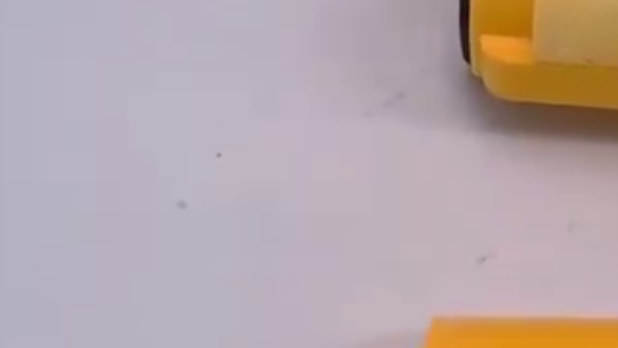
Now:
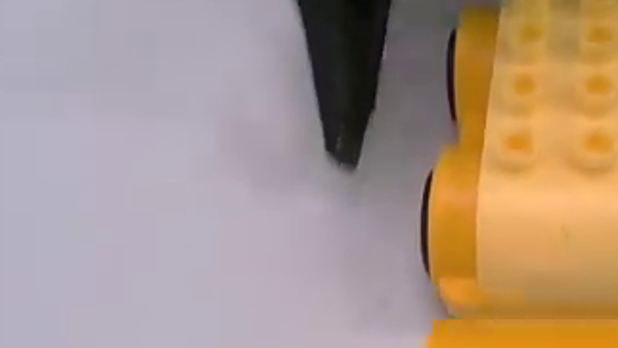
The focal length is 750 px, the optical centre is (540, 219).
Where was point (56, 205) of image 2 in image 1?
out of view
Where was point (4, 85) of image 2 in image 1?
out of view
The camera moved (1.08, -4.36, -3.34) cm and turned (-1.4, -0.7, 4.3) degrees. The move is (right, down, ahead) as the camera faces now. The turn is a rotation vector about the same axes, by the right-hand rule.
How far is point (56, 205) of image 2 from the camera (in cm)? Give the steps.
Same point in image 1: out of view, so can't triangulate
Estimated depth ~ 19.9 cm
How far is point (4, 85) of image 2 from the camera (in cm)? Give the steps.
Same point in image 1: out of view, so can't triangulate
Estimated depth ~ 22.4 cm
